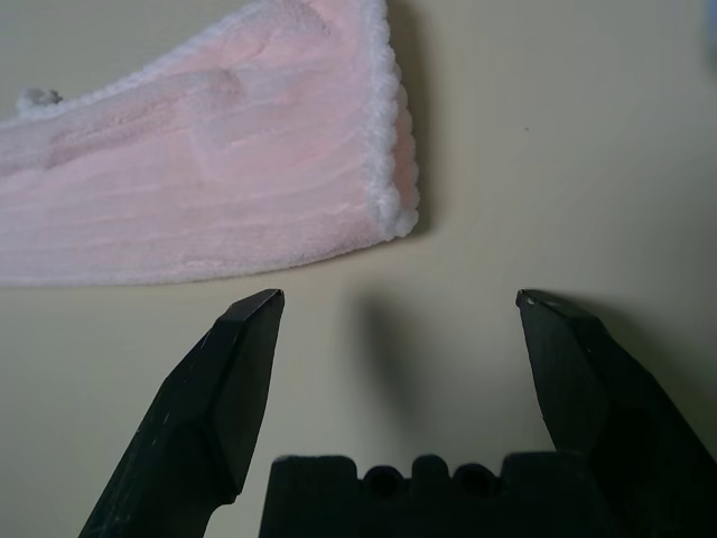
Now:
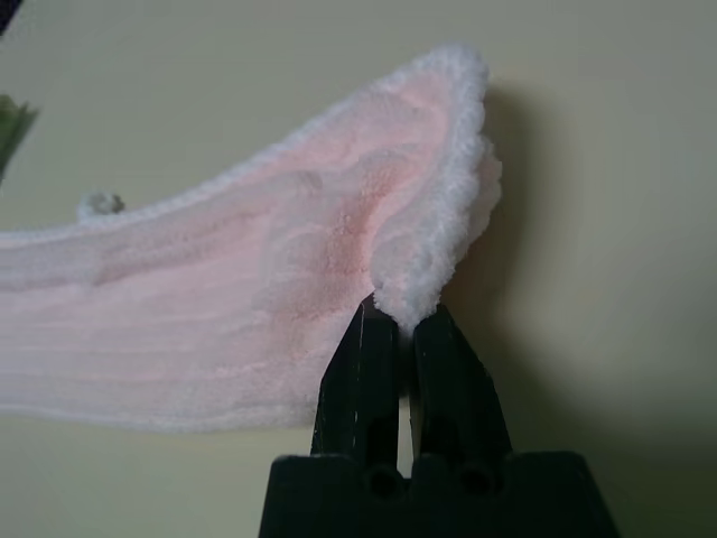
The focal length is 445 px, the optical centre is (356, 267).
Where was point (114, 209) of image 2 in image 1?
[54, 101]
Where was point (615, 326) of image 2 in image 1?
[453, 155]
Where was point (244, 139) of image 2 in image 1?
[171, 27]
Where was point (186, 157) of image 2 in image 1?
[117, 48]
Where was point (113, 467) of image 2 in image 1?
[85, 314]
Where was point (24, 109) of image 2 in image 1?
out of view
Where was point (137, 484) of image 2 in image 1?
[107, 323]
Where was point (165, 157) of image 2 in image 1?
[96, 49]
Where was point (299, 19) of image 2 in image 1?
out of view
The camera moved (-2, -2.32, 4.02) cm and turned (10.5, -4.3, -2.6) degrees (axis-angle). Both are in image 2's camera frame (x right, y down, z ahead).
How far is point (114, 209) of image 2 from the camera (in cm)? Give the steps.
Match in image 1: (54, 101)
Lens distortion: small
Corrected for the turn = (54, 101) rotated by (-10.5, 4.3, 2.6) degrees = (119, 183)
Parallax in y = 183 - 209 = -26 px
Pixels from centre = 183 - 267 = -84 px
Depth = (focal length * move down - pixels from centre * move ahead) / parallax = (445 * (-2.32) - (-84) * 4.02) / (-26) = (-1032.4 - (-337.68)) / (-26) = -694.72 / (-26) = 26.7 cm
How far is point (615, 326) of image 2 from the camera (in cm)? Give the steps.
Match in image 1: (453, 155)
Lens distortion: small
Corrected for the turn = (453, 155) rotated by (-10.5, 4.3, 2.6) degrees = (489, 243)
Parallax in x = 489 - 615 = -126 px
Pixels from centre = 489 - 356 = 133 px
Depth = (focal length * move right - pixels from centre * move ahead) / parallax = (445 * (-2) - 133 * 4.02) / (-126) = (-890 - 534.66) / (-126) = -1424.66 / (-126) = 11.3 cm
